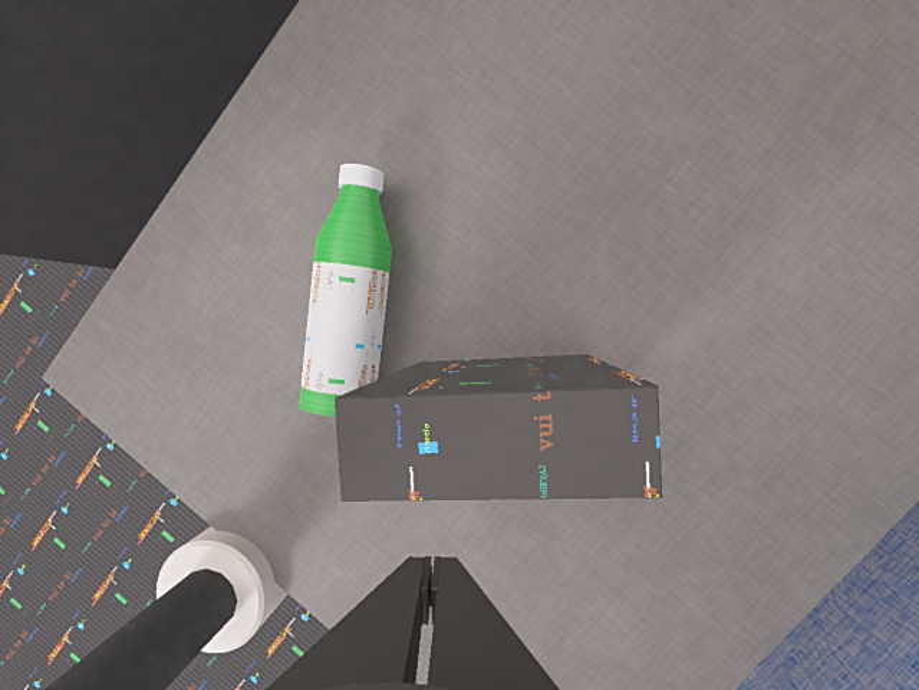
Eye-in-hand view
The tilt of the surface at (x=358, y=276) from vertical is 60 deg.
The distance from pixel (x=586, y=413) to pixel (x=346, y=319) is 188 mm.
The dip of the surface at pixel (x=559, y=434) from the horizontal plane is 0 deg.
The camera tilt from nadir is 7 deg.
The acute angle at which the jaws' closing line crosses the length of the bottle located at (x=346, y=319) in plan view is 83 deg.
